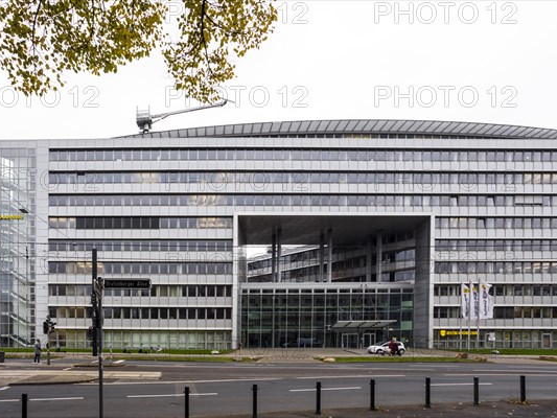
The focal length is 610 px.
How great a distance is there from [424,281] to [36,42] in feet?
203

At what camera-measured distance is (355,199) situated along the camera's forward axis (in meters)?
65.0

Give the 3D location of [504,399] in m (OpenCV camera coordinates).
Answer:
(6.75, 5.71, 18.33)

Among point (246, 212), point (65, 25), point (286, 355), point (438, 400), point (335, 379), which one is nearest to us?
point (65, 25)

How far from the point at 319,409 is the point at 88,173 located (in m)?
55.1

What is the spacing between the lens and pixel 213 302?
64.8 m

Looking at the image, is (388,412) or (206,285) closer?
(388,412)

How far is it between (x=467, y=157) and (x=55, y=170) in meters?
44.5

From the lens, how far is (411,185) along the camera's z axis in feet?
216

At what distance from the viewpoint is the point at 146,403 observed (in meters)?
17.1

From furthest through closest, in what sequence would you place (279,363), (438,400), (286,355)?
(286,355) > (279,363) > (438,400)

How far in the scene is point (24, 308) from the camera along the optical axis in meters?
64.7

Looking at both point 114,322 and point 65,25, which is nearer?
point 65,25

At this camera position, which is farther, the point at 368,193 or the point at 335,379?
the point at 368,193

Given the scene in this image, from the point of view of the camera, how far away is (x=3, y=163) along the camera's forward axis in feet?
214

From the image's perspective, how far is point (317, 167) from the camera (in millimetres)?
65210

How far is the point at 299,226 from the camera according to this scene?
2773 inches

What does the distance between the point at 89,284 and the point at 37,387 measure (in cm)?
4379

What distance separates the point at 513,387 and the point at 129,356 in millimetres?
28299

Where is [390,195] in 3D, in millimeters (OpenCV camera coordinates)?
(11973, -1399, 65415)

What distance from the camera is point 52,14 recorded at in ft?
29.6

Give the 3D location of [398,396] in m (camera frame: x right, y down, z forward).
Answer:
(3.79, 5.92, 19.29)

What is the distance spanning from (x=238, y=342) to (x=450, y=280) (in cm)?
2385
